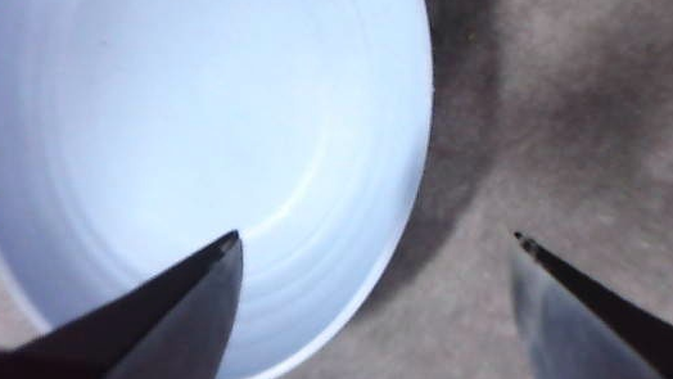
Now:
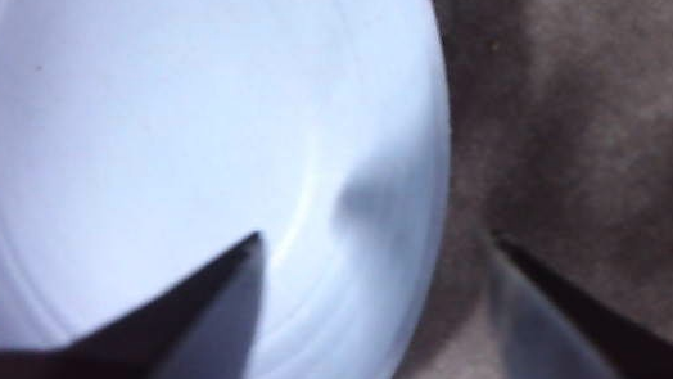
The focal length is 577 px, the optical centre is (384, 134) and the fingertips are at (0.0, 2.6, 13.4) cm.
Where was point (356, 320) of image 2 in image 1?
[345, 256]
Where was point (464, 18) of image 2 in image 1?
[448, 14]
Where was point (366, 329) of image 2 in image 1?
[353, 260]
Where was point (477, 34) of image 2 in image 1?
[458, 26]
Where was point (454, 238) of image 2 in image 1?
[434, 181]
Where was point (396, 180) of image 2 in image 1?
[390, 147]
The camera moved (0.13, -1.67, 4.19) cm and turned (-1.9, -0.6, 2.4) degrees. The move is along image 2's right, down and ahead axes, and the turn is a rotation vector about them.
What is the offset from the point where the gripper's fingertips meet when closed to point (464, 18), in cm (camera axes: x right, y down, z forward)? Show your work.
Same point in image 1: (448, 14)
Lens distortion: small
Corrected for the turn = (448, 14) rotated by (1.9, 0.6, -2.4) degrees = (449, -9)
Parallax in y = -9 − 18 = -27 px
Pixels from centre = -9 − 134 = -143 px
Depth = (focal length × move down − pixels from centre × move ahead) ÷ parallax = (577 × (-1.67) − (-143) × 4.19) ÷ (-27) = (-963.59 − (-599.17)) ÷ (-27) = -364.42 ÷ (-27) = 13.5 cm
Right of the camera = (x − centre x) × depth ÷ focal length = (464 − 384) × 13.5 ÷ 577 = 1.9 cm
Down from the camera = (y − centre y) × depth ÷ focal length = (18 − 134) × 13.5 ÷ 577 = -2.7 cm
Offset = (right, down, depth) − fingertips = (1.9, -2.7, 13.5) − (0.0, 2.6, 13.4) = (1.9, -5.3, 0.1) cm
Between the fingers? no
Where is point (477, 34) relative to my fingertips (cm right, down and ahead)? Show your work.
Same point in image 1: (458, 26)
Lens distortion: small
Corrected for the turn = (458, 26) rotated by (1.9, 0.6, -2.4) degrees = (460, 3)
Parallax in y = 3 − 34 = -31 px
Pixels from centre = 3 − 134 = -131 px
Depth = (focal length × move down − pixels from centre × move ahead) ÷ parallax = (577 × (-1.67) − (-131) × 4.19) ÷ (-31) = (-963.59 − (-548.89)) ÷ (-31) = -414.7 ÷ (-31) = 13.4 cm
Right of the camera = (x − centre x) × depth ÷ focal length = (477 − 384) × 13.4 ÷ 577 = 2.2 cm
Down from the camera = (y − centre y) × depth ÷ focal length = (34 − 134) × 13.4 ÷ 577 = -2.3 cm
Offset = (right, down, depth) − fingertips = (2.2, -2.3, 13.4) − (0.0, 2.6, 13.4) = (2.2, -4.9, 0.0) cm
Between the fingers? no
